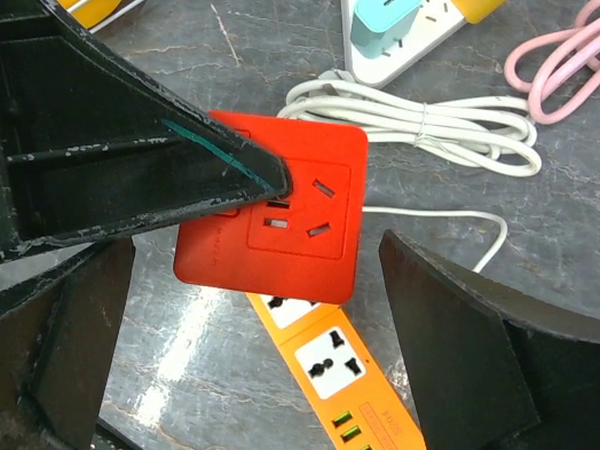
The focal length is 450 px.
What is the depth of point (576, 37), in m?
0.284
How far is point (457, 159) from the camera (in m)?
0.318
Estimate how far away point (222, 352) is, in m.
0.325
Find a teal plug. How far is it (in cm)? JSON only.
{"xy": [385, 12], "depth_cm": 27.9}
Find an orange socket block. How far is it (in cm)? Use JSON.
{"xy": [364, 418], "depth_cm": 27.2}
